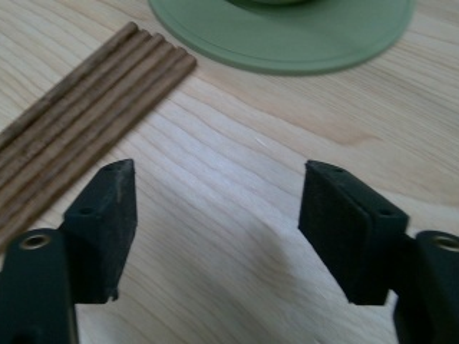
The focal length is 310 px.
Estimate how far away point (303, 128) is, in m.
0.143
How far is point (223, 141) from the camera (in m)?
0.139
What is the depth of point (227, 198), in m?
0.127
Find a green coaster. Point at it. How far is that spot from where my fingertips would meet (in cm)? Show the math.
Where the fingertips would meet: at (217, 190), depth ≈ 11.2 cm
Green coaster: at (314, 36), depth ≈ 16.3 cm
Forward = object depth - fingertip depth = 16.3 - 11.2 = 5.1 cm
Right of the fingertips ≈ 5.5 cm
Down from the fingertips ≈ -7.8 cm
Straight-line distance = sqrt(forward^2 + right^2 + down^2) = sqrt(5.1^2 + 5.5^2 + (-7.8)^2) = 10.8 cm
